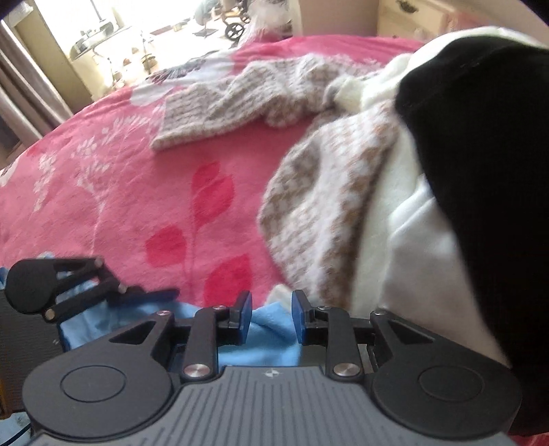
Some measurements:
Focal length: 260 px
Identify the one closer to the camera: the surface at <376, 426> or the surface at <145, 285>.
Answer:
surface at <376, 426>
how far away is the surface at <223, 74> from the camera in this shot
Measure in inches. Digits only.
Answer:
13.3
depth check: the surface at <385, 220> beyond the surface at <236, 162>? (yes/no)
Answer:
no
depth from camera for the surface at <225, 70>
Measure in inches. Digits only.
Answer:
13.5
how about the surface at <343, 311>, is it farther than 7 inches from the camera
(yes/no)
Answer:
no
